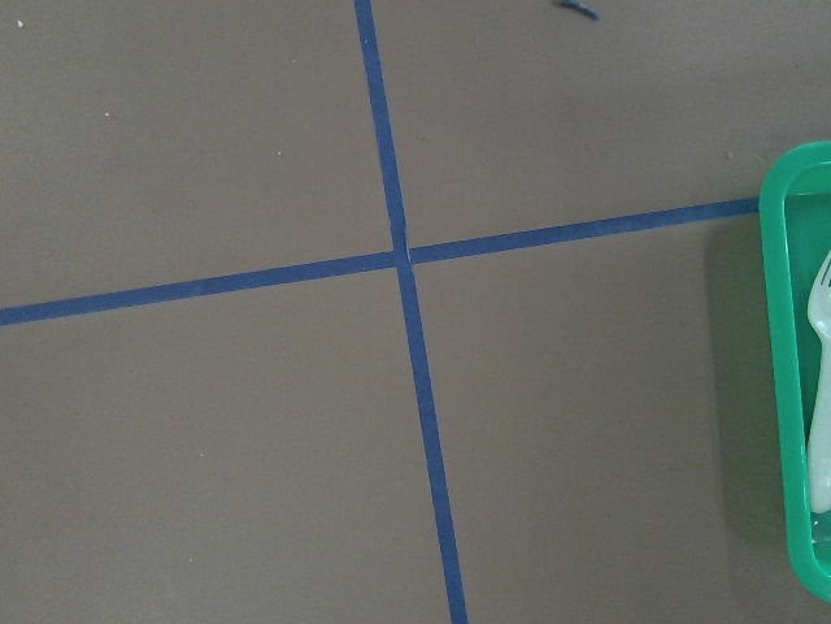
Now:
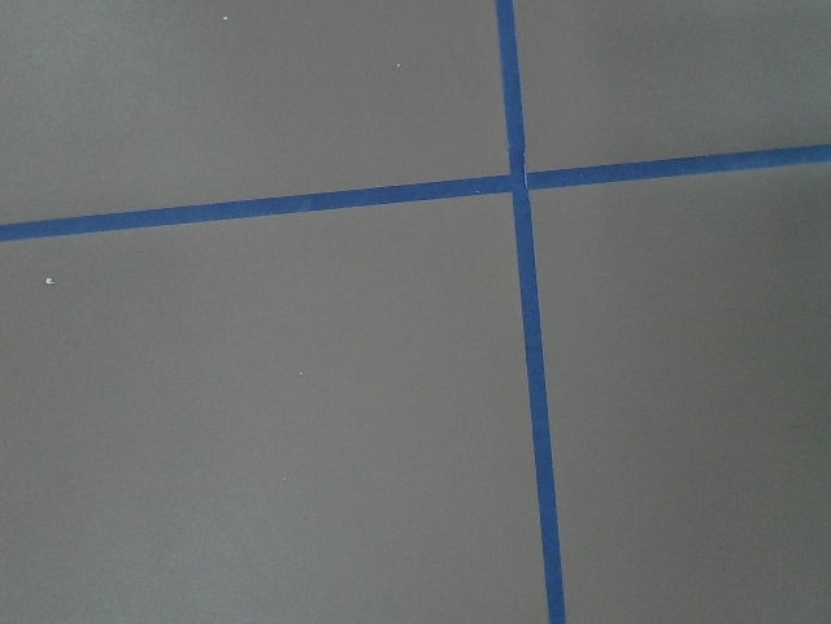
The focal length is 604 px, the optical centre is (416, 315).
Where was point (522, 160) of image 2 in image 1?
[404, 237]
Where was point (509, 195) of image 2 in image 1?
[394, 270]
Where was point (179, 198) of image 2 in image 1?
[72, 289]
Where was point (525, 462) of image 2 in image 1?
[426, 524]
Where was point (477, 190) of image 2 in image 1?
[363, 267]
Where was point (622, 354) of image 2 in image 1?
[510, 413]
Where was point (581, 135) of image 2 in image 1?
[457, 211]
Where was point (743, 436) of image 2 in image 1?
[628, 482]
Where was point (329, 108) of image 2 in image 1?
[216, 196]
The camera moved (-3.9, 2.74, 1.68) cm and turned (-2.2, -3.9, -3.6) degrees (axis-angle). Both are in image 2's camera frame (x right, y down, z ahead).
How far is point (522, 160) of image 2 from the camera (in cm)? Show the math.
In image 1: (404, 237)
Lens distortion: small
Without the rotation = (404, 237) rotated by (2.2, 3.9, 3.6) degrees = (451, 214)
Disparity in x = 451 − 522 = -71 px
Pixels from centre = 451 − 416 = 35 px
Depth = (focal length × move right − pixels from centre × move ahead) / disparity = (604 × (-3.9) − 35 × 1.68) / (-71) = (-2355.6 − 58.8) / (-71) = -2414.4 / (-71) = 34.0 cm
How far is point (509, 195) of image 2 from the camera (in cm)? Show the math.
In image 1: (394, 270)
Lens distortion: small
Without the rotation = (394, 270) rotated by (2.2, 3.9, 3.6) degrees = (439, 247)
Disparity in x = 439 − 509 = -70 px
Pixels from centre = 439 − 416 = 23 px
Depth = (focal length × move right − pixels from centre × move ahead) / disparity = (604 × (-3.9) − 23 × 1.68) / (-70) = (-2355.6 − 38.64) / (-70) = -2394.24 / (-70) = 34.2 cm
